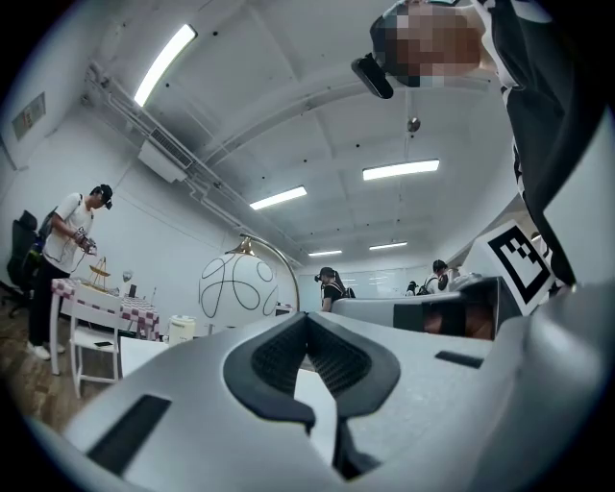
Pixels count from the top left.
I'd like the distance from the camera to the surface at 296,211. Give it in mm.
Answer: 4180 mm
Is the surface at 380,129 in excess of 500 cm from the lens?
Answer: nope
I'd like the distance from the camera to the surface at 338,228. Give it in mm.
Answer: 4981 mm
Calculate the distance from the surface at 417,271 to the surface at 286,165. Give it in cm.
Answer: 533.8 cm
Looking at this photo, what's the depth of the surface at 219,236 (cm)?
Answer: 321.6 cm
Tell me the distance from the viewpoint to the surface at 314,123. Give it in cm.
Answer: 189.7 cm
